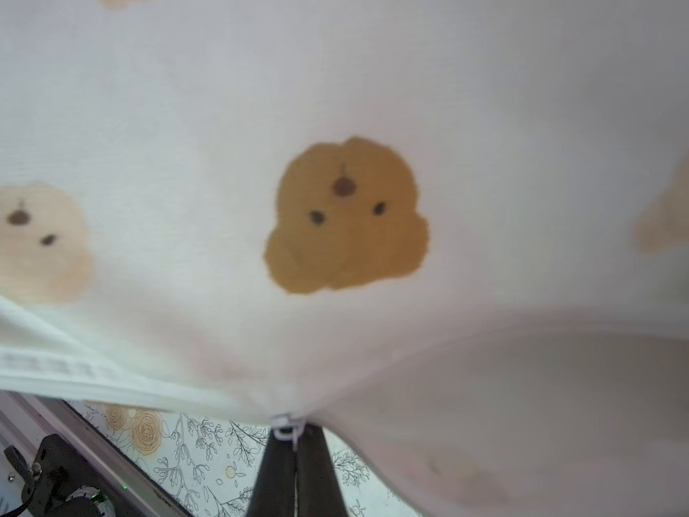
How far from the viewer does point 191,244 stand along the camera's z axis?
7.6 cm

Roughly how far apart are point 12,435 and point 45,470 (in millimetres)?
86

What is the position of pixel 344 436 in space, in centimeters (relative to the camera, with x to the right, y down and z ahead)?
(-0.1, 4.6, 9.4)

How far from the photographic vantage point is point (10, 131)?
7.1 centimetres

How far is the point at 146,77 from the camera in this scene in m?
0.08

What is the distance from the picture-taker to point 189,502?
0.28 metres

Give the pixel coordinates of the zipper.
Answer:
(9, 360)

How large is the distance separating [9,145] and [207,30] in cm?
5.7

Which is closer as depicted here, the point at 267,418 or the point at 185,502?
the point at 267,418

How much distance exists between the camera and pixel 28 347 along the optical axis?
65 millimetres

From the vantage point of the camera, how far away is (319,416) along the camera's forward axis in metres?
0.09

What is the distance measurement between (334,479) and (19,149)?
105mm

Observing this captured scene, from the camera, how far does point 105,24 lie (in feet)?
0.25

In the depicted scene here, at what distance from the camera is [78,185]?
7.1cm

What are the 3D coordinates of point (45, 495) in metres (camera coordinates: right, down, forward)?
(-0.293, 0.218, 0.284)

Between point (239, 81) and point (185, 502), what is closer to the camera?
point (239, 81)

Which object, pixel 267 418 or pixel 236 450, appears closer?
pixel 267 418

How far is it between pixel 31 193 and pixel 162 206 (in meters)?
0.03
